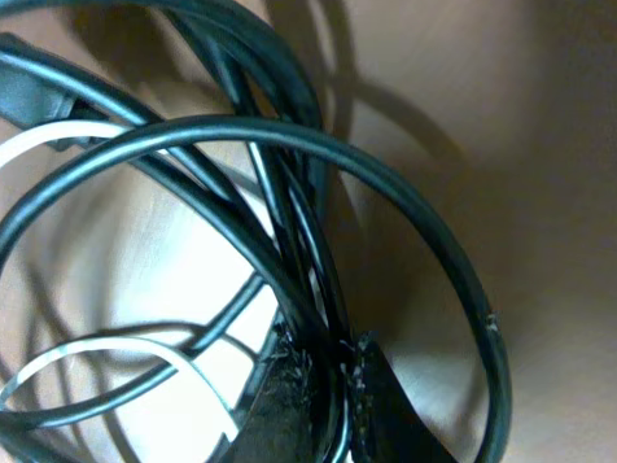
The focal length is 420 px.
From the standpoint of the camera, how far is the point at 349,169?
0.079 meters

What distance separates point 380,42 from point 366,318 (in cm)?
6.2

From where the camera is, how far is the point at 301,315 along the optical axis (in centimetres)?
8.9

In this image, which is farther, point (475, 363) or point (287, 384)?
point (475, 363)

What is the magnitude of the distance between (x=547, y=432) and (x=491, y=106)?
0.076m

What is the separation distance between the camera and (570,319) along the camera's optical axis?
9.1 centimetres

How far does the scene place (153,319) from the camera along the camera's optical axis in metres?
0.111

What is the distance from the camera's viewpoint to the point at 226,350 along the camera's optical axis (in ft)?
0.357

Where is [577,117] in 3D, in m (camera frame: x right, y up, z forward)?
(0.054, 0.023, 0.083)

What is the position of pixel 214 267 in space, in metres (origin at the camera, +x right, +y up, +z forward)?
(-0.023, -0.009, 0.104)

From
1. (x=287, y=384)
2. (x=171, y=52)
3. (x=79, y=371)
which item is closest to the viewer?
(x=287, y=384)

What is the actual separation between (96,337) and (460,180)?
0.337 ft

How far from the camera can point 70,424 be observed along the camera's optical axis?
12.3 centimetres

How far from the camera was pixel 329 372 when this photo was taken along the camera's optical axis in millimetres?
89

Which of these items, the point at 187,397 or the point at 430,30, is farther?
the point at 187,397

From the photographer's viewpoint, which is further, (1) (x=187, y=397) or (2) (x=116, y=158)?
(1) (x=187, y=397)

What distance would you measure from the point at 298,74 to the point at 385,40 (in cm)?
2.0

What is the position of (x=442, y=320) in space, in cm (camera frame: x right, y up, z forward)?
(3.1, -2.1, 9.7)

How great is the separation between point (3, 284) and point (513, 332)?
135 millimetres

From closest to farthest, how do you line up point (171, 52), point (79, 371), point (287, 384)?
1. point (287, 384)
2. point (171, 52)
3. point (79, 371)

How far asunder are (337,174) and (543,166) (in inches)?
1.70

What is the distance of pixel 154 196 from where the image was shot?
104 millimetres

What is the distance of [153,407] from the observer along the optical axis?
11.7 cm
